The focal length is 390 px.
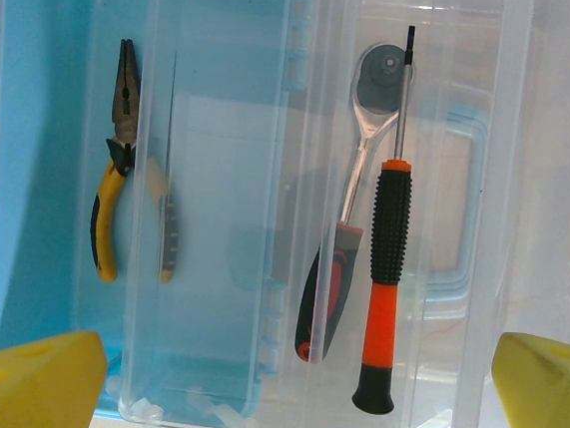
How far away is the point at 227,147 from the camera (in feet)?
0.870

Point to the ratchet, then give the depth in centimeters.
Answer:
(360, 162), 17.7 centimeters

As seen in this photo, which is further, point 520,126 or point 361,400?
point 520,126

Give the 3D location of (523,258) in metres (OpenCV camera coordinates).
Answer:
(0.158, 0.030, 0.254)

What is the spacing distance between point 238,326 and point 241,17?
20.9 centimetres

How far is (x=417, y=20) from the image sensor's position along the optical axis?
0.250 metres

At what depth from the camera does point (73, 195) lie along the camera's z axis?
0.272m

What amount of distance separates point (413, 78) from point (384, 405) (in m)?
0.137

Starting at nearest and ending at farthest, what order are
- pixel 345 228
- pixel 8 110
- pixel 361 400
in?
pixel 361 400, pixel 345 228, pixel 8 110

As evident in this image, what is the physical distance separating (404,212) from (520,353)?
7.1cm

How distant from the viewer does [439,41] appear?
0.819 feet

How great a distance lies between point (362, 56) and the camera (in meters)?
0.174

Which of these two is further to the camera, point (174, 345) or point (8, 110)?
point (174, 345)

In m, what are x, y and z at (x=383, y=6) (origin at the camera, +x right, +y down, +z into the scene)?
(0.064, -0.135, 0.252)

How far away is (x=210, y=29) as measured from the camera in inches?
10.30

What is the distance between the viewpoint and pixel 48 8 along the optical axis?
0.230 meters

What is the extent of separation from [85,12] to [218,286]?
0.205 metres

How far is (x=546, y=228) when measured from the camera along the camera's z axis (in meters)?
0.251
